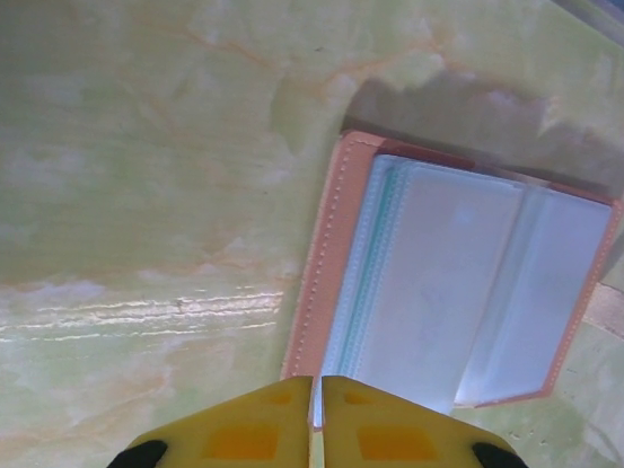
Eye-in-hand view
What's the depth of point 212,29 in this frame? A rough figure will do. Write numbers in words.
Eleven centimetres

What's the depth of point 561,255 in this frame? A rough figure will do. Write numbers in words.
Nineteen centimetres

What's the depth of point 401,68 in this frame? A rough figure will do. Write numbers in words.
Fourteen centimetres

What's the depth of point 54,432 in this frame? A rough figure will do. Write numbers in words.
Twelve centimetres

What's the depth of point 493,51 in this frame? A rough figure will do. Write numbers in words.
Fifteen centimetres

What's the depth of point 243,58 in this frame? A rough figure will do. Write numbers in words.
Eleven centimetres

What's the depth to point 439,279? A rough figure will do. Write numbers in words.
Sixteen centimetres

